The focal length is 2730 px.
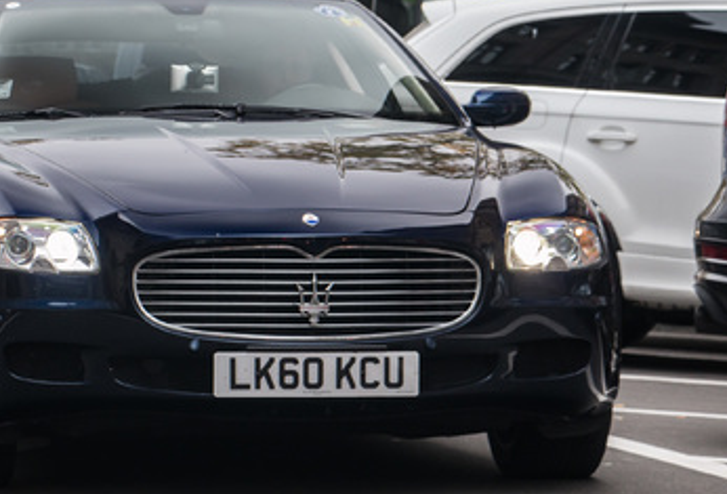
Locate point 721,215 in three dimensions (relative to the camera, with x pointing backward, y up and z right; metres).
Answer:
(-9.30, 0.11, 1.21)

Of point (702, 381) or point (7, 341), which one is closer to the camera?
point (7, 341)

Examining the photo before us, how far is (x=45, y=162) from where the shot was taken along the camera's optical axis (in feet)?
25.1

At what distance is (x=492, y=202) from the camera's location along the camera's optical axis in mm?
7588

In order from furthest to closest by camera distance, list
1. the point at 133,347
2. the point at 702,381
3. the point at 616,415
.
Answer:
the point at 702,381
the point at 616,415
the point at 133,347

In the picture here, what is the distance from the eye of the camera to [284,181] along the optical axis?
7492mm

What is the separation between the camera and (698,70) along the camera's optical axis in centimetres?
1268

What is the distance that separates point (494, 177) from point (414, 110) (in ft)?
3.15

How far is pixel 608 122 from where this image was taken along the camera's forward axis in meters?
12.7

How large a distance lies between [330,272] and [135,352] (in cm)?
57

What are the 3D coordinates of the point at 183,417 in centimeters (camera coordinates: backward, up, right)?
(-733, -46, -48)

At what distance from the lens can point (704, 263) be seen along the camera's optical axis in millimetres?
9438

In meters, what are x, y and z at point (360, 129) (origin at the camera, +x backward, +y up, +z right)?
(-8.33, 0.36, -0.01)

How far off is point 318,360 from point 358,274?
10.2 inches

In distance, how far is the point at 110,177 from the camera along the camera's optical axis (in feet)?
24.6

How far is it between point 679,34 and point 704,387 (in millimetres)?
1772

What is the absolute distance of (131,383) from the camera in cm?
729

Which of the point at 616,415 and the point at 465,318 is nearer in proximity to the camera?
the point at 465,318

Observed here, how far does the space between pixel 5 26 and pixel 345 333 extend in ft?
6.90

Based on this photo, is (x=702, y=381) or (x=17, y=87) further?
(x=702, y=381)

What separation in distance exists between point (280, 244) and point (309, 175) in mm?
329

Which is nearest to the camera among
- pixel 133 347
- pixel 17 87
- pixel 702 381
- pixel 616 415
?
pixel 133 347

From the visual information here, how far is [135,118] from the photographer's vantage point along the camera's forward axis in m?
8.32
